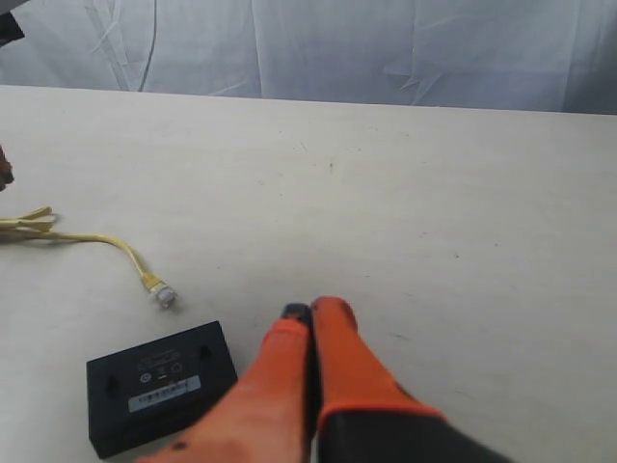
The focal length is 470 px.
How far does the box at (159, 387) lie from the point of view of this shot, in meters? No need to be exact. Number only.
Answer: 0.28
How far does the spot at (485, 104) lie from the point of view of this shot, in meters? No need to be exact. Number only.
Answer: 0.75
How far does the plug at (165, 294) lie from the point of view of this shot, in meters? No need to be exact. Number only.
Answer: 0.37
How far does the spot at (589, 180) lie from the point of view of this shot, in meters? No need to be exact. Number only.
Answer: 0.49
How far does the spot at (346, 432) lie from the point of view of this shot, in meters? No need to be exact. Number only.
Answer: 0.07
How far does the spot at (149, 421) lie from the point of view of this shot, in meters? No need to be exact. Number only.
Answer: 0.27
